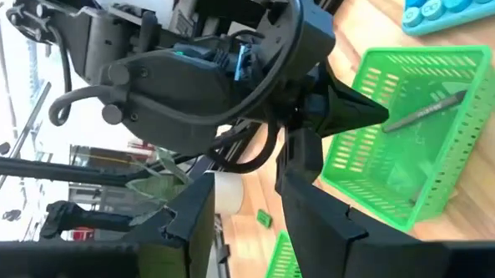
Input: Is the claim 'the grey pen near (x=451, y=101) is not on the left side of the photo' correct?
(a) no (b) yes
Output: b
Input: Which vertical edge of the frame is the closest one to the blue calculator near (x=441, y=6), right or left?
(a) right (b) left
Output: a
